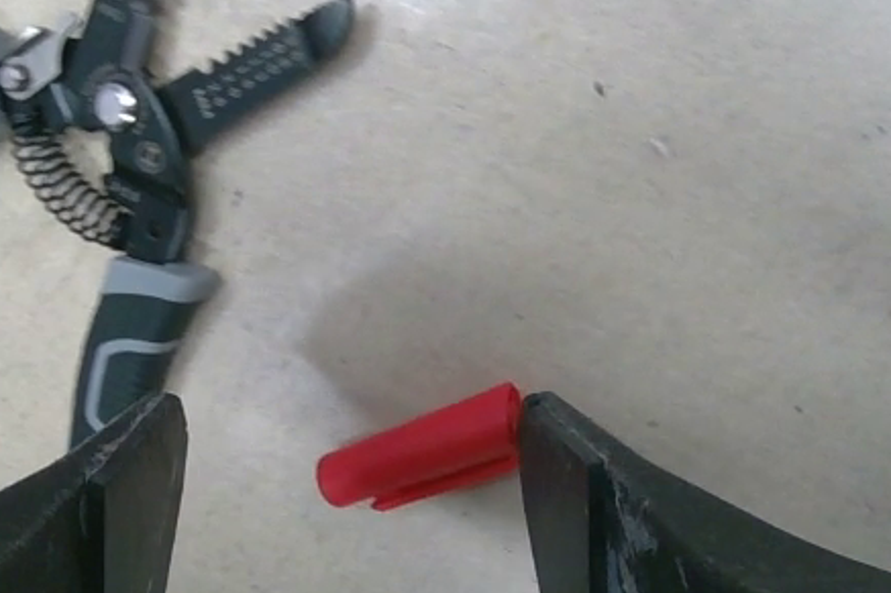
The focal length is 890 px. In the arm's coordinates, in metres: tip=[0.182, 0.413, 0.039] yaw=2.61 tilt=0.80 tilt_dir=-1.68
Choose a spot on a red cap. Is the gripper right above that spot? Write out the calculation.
Red cap: pixel (416, 449)
Where the gripper would land: (385, 451)
Error right in the picture ≈ 0.006 m
Error up in the picture ≈ 0.001 m
Picture right, in the arm's axes = (cos(yaw), sin(yaw)) = (cos(2.61), sin(2.61)) = (-0.862, 0.507)
Picture up, in the arm's axes = (-sin(yaw), cos(yaw)) = (-0.507, -0.862)
Move = error right · picture right + error up · picture up = 0.006 · (-0.862, 0.507) + 0.001 · (-0.507, -0.862) = (-0.006, 0.002) m
New position = tip + move = (0.182, 0.413) + (-0.006, 0.002) = (0.176, 0.415) m
Distance to move = √((-0.006)² + 0.002²) = 0.006 m
Lined up (within 0.02 m)? 0.006 < 0.02, so yes
